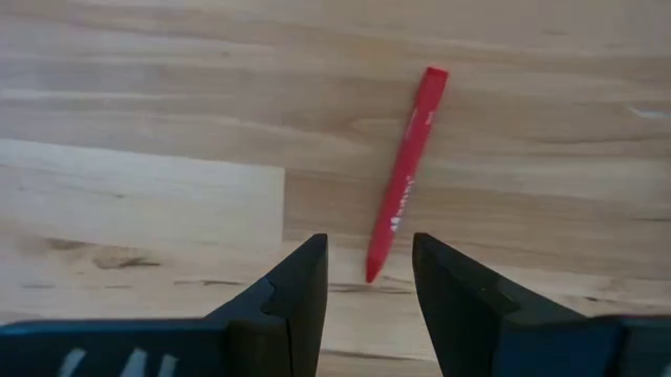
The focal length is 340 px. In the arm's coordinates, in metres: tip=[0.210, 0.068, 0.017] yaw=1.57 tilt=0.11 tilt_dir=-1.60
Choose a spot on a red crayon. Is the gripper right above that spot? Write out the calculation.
Red crayon: at (403, 176)
Spot straight below the gripper: (375, 212)
Offset right in the image ~ 0.010 m
Offset up in the image ~ 0.015 m
Image right, in the arm's axes = (cos(yaw), sin(yaw)) = (cos(1.57), sin(1.57)) = (0.001, 1.000)
Image up, in the arm's axes = (-sin(yaw), cos(yaw)) = (-1.000, 0.001)
Move = offset right * image right + offset up * image up = 0.010 * (0.001, 1.000) + 0.015 * (-1.000, 0.001) = (-0.015, 0.010) m
Goal = tip + move = (0.210, 0.068) + (-0.015, 0.010) = (0.195, 0.078) m
Distance to move = sqrt((-0.015)**2 + 0.010**2) = 0.018 m
Lined up (within 0.02 m)? 0.018 < 0.02, so yes
